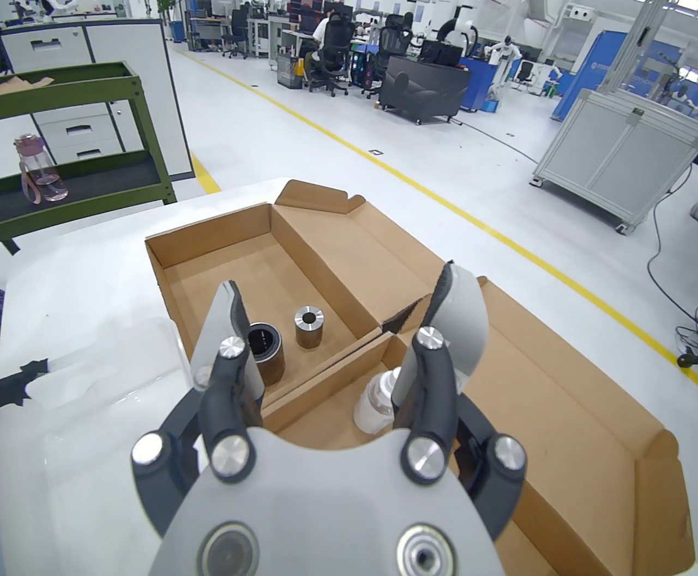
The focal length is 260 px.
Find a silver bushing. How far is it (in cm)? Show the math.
Position in the image: (310, 327)
Edge pixels: (309, 305), (309, 348)
Apparent size = 348 − 305 = 43 px
Real size ≈ 6.1 cm
Distance from the camera = focal length × real size ÷ apparent size = 260 × 6.1 ÷ 43 = 36.9 cm
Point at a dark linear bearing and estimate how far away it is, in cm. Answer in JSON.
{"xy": [266, 352], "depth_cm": 28.8}
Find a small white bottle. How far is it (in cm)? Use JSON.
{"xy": [376, 404], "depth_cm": 24.2}
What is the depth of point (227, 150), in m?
2.110
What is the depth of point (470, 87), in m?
3.659
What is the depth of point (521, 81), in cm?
554.1
